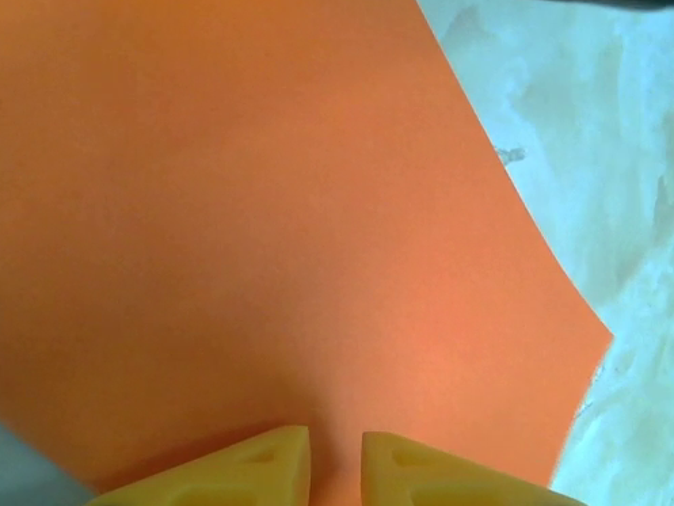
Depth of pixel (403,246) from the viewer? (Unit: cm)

10.3 cm, roughly.

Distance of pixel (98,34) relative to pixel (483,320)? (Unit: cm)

9.3 cm

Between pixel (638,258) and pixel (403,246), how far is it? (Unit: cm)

About 9.1 cm.

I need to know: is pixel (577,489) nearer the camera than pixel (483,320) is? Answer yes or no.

no

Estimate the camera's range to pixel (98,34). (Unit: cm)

6.9 cm or so.

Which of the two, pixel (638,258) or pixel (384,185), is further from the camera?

It would be pixel (638,258).

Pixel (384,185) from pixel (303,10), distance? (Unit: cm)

That's roughly 3.3 cm.

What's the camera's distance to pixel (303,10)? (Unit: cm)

Around 8.6 cm.

